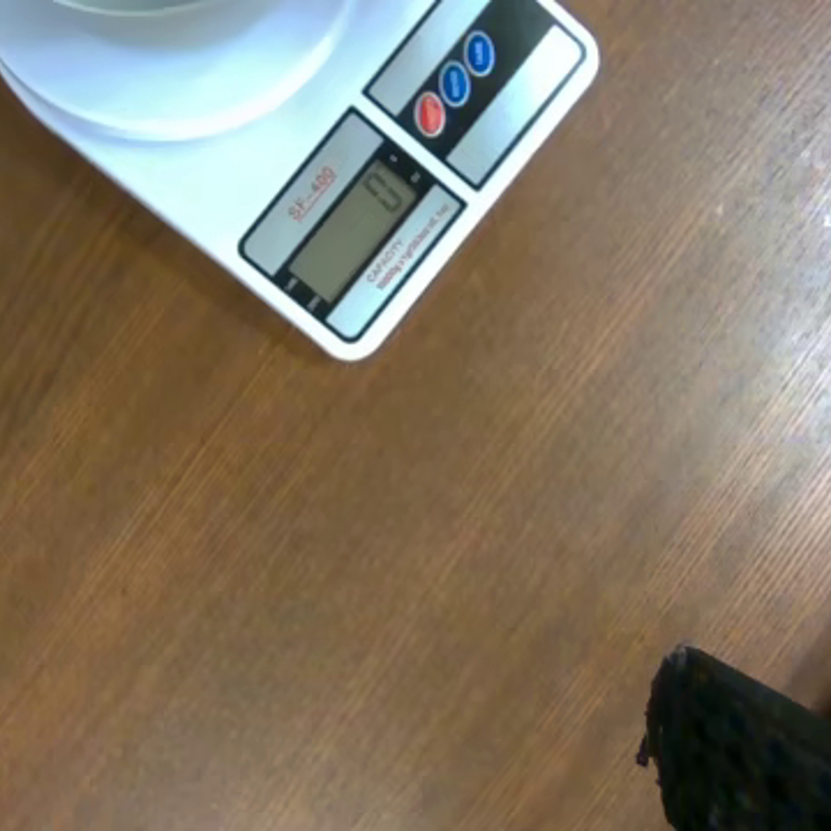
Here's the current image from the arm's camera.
what is distance of the display @ x=370, y=211 to the camera
In mm, please. Return JSON.
Answer: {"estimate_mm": 274}
How far are the fingers' ends from the scale @ x=319, y=128? In mm, please. Return JSON.
Answer: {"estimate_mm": 224}
To center the blue MODE button @ x=478, y=42 on the gripper's axis, what sideways and vertical motion is required? In mm, please. Return JSON. Use signs: + is left and up.
Answer: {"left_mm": -61, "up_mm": 75}
